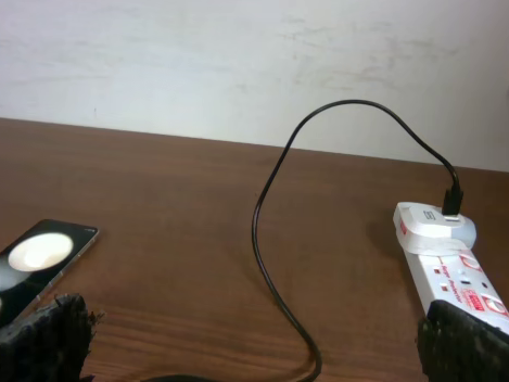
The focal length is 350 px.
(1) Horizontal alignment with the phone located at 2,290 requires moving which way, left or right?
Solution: left
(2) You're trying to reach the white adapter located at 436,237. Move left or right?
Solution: right
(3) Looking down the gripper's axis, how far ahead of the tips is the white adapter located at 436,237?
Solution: around 0.221 meters
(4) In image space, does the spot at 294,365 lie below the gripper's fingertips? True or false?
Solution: true
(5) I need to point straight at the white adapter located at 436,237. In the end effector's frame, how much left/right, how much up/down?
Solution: right by 0.173 meters, then down by 0.117 meters
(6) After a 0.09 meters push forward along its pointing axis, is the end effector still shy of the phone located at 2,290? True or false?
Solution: true
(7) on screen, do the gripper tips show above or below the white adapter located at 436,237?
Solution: below
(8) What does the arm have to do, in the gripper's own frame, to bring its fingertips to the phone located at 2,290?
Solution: left by 0.223 meters, then down by 0.137 meters, then forward by 0.164 meters
